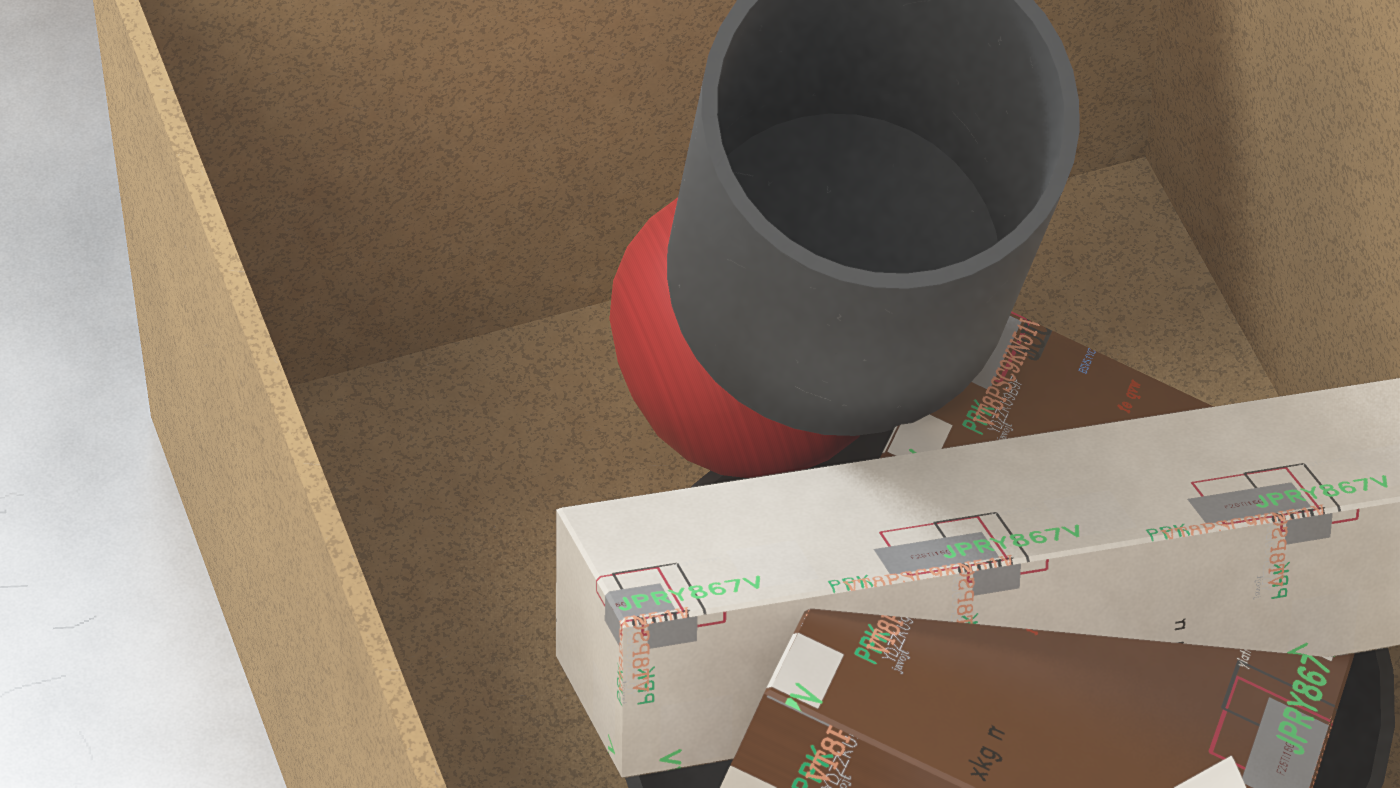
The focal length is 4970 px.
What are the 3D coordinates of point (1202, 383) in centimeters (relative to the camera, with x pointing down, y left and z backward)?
(-0.3, -12.0, -119.0)

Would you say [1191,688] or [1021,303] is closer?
[1191,688]

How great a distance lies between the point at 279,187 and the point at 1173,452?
0.770 ft

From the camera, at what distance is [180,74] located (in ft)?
3.603

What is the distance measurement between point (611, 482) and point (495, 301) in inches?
2.20

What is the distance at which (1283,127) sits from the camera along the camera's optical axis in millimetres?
1134

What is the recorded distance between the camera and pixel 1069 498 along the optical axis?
1001 mm

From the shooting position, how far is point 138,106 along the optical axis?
3.446ft

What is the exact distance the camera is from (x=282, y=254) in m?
1.154

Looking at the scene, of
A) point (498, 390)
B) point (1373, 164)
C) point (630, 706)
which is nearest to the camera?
point (630, 706)

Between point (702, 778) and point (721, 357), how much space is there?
0.120m

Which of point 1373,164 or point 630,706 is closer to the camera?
point 630,706

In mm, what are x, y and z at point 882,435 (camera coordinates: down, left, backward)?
(9, -42, -1135)

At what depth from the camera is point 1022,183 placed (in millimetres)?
1008

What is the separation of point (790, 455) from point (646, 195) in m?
0.120

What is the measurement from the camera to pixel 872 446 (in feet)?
3.724

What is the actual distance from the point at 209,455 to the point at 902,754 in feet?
0.709

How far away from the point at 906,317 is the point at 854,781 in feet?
0.295

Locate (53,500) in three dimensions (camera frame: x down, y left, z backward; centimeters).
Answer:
(2.5, 15.3, -117.2)

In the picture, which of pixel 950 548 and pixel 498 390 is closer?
pixel 950 548

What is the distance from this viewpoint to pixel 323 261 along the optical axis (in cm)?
116.1

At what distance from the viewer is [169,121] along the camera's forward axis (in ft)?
3.340

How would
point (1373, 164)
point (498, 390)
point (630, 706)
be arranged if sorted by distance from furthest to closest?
point (498, 390), point (1373, 164), point (630, 706)
